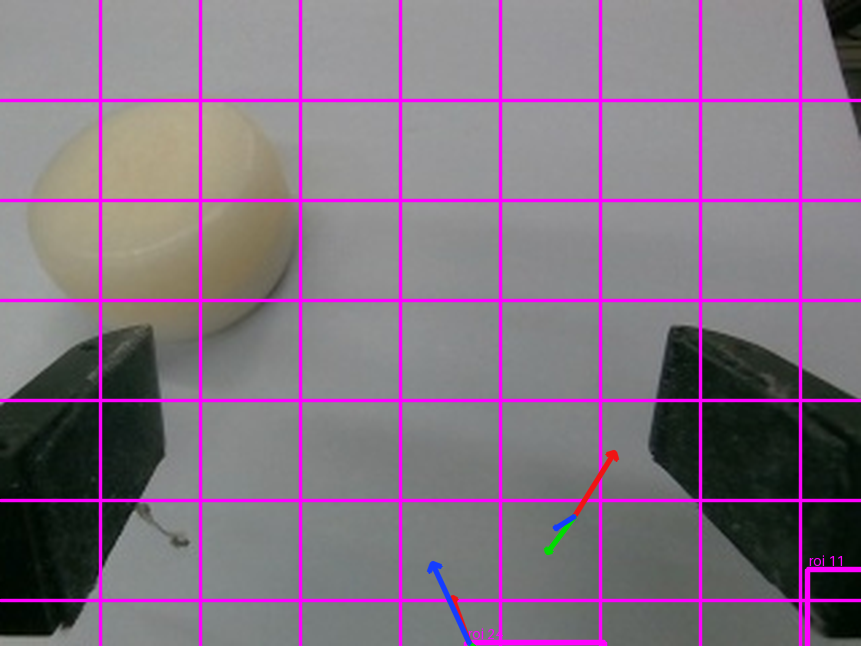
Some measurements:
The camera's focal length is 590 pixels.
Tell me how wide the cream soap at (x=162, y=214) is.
roughly 61 mm
